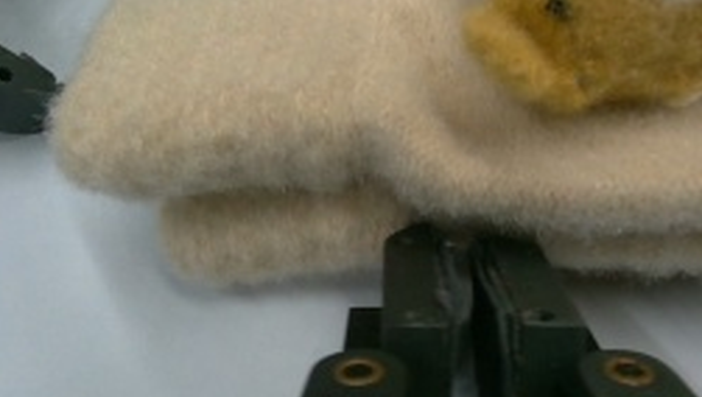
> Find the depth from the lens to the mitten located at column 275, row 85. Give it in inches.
From the viewpoint of this photo, the mitten located at column 275, row 85 is 3.1 in away.
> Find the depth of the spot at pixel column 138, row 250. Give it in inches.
From the viewpoint of this photo, the spot at pixel column 138, row 250 is 5.2 in away.
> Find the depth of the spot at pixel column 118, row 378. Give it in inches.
From the viewpoint of this photo, the spot at pixel column 118, row 378 is 4.6 in away.
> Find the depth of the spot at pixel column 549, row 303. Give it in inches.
From the viewpoint of this photo, the spot at pixel column 549, row 303 is 2.7 in away.
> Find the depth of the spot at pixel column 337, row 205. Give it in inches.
From the viewpoint of this photo, the spot at pixel column 337, row 205 is 3.5 in away.
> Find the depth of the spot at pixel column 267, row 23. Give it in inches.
From the viewpoint of this photo, the spot at pixel column 267, row 23 is 3.4 in away.
